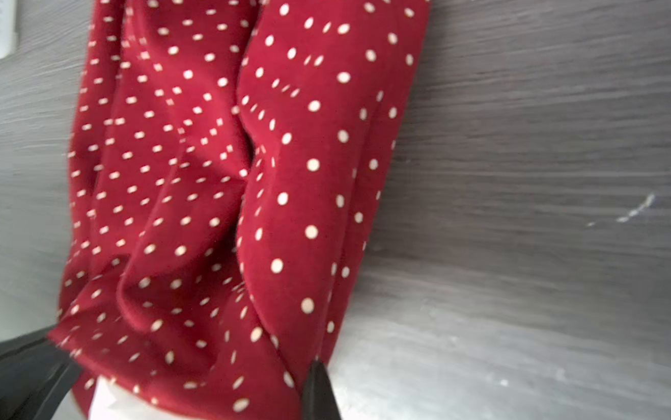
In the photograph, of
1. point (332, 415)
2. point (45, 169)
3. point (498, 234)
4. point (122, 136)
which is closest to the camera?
point (332, 415)

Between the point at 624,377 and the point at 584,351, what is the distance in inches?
0.44

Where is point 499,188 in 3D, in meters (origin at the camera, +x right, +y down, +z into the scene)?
(0.062, -0.008, 0.138)

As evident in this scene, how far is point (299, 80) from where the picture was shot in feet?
0.420

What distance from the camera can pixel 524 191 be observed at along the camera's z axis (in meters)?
0.134

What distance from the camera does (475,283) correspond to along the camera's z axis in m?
0.142

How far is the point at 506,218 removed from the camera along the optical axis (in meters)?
0.137

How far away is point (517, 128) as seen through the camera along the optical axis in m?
0.135

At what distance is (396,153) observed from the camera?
0.155 m

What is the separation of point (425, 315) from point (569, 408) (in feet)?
0.170

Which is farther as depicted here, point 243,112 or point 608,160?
point 243,112

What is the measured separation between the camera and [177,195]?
0.499 ft

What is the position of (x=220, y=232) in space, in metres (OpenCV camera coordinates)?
(-0.052, 0.009, 0.148)

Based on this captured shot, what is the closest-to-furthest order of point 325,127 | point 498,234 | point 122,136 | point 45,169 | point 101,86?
point 325,127 → point 498,234 → point 122,136 → point 101,86 → point 45,169

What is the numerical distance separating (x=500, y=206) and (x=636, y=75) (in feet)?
0.186

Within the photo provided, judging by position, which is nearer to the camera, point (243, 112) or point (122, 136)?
point (243, 112)

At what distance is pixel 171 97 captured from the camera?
0.164 m

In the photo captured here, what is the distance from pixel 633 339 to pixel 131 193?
215 millimetres

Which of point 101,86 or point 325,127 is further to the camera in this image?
point 101,86

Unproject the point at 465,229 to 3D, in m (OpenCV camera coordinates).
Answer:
(0.051, 0.007, 0.143)

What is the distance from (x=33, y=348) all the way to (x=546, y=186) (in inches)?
9.04

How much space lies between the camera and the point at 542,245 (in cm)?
13.2

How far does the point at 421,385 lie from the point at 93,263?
0.548ft
